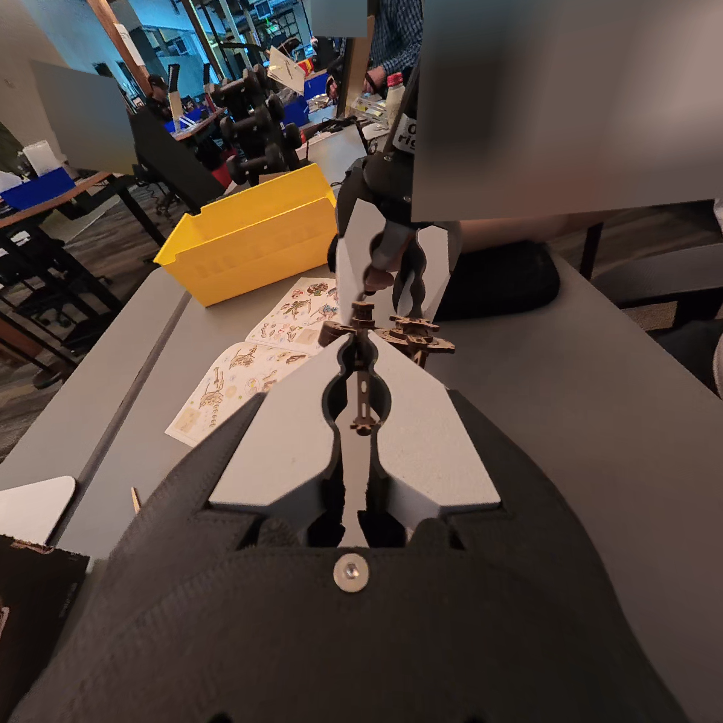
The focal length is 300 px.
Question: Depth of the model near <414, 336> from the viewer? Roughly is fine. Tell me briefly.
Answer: I'd estimate 0.16 m.

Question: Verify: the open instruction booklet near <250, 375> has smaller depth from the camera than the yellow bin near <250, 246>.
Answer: yes

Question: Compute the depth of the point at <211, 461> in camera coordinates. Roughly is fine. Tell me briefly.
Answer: Roughly 0.07 m.

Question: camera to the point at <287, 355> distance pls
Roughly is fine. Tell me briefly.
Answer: Approximately 0.37 m.

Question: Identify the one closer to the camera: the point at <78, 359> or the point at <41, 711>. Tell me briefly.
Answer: The point at <41, 711> is nearer.

